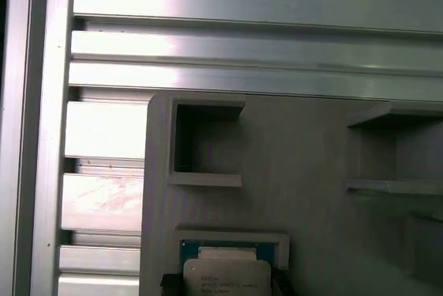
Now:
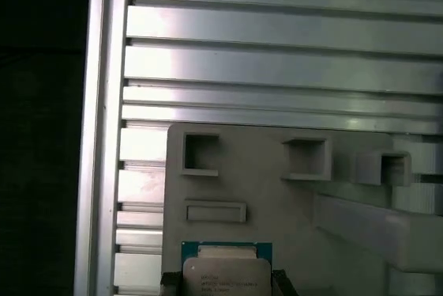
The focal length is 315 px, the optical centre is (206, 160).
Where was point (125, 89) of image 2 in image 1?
[75, 34]
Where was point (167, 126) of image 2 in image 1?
[147, 98]
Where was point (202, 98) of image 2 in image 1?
[208, 51]
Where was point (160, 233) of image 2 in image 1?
[135, 283]
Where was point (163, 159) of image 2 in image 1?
[141, 155]
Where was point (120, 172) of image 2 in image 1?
[65, 177]
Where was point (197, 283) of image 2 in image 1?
moved
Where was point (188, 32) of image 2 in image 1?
out of view
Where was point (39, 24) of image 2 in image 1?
hidden
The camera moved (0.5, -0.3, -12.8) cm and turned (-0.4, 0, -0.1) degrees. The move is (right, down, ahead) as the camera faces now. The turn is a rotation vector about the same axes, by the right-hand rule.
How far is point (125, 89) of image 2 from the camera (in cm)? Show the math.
Match in image 1: (75, 34)
Lens distortion: small
Corrected for the turn = (75, 34) rotated by (0.4, 0, 0.1) degrees = (75, 31)
Shift in y = 31 - 89 = -58 px
Pixels from centre = 31 - 160 = -129 px
Depth = (focal length * move down - pixels from centre * move ahead) / shift = (315 * (-0.3) - (-129) * (-12.8)) / (-58) = (-94.5 - 1651.2) / (-58) = -1745.7 / (-58) = 30.1 cm
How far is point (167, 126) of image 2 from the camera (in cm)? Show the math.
Match in image 1: (147, 98)
Lens distortion: small
Corrected for the turn = (147, 98) rotated by (0.4, 0, 0.1) degrees = (147, 96)
Shift in y = 96 - 126 = -30 px
Pixels from centre = 96 - 160 = -64 px
Depth = (focal length * move down - pixels from centre * move ahead) / shift = (315 * (-0.3) - (-64) * (-12.8)) / (-30) = (-94.5 - 819.2) / (-30) = -913.7 / (-30) = 30.5 cm
